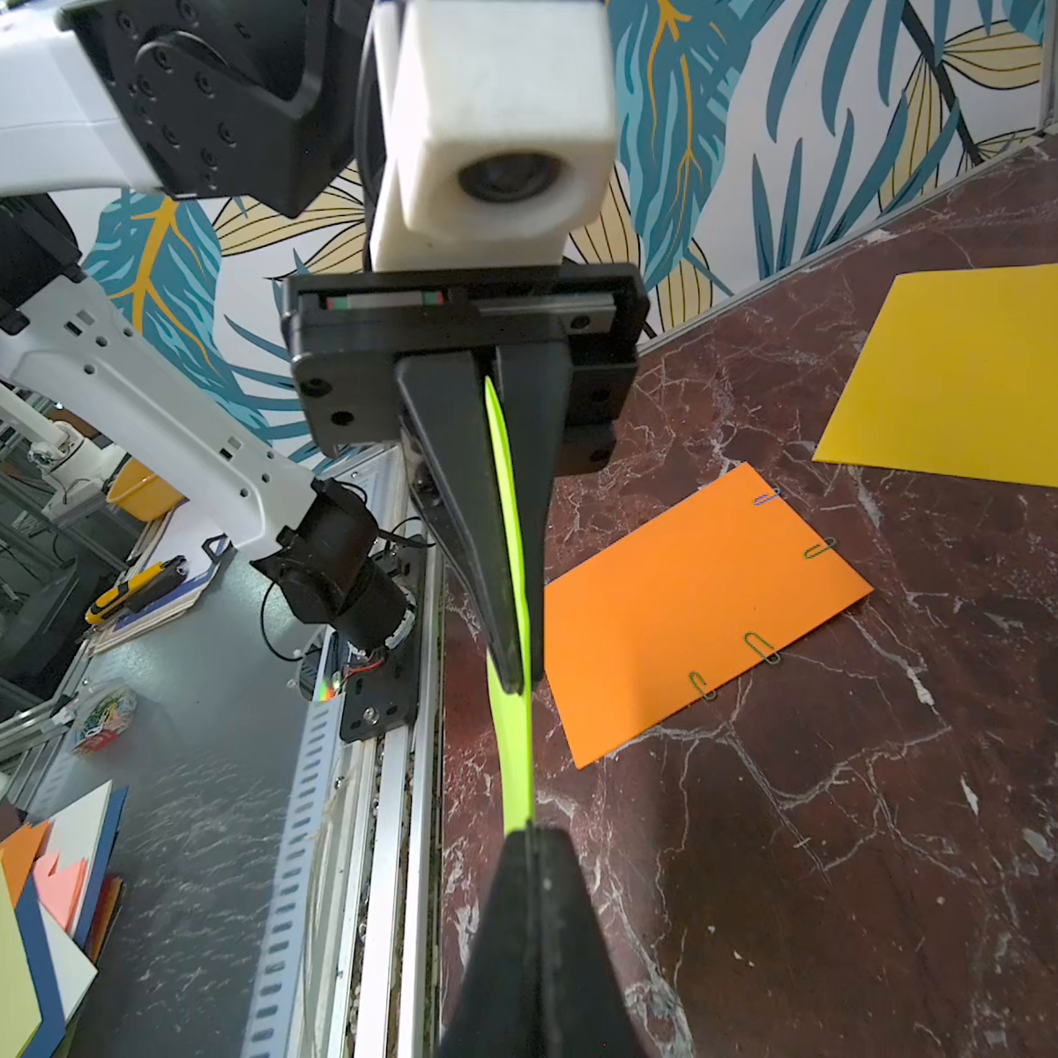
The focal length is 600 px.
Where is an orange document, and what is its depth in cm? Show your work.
Position in the image: (666, 614)
Edge pixels: (551, 688), (810, 526)
Span in the image = √((810 - 551)² + (688 - 526)²) = 305 px
True span ≈ 21.0 cm
Depth = focal length · true span / span in the image = 600 · 21.0 / 305 = 41.3 cm
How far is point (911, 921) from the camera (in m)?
0.265
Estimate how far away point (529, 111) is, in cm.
8.8
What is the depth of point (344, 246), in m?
0.634
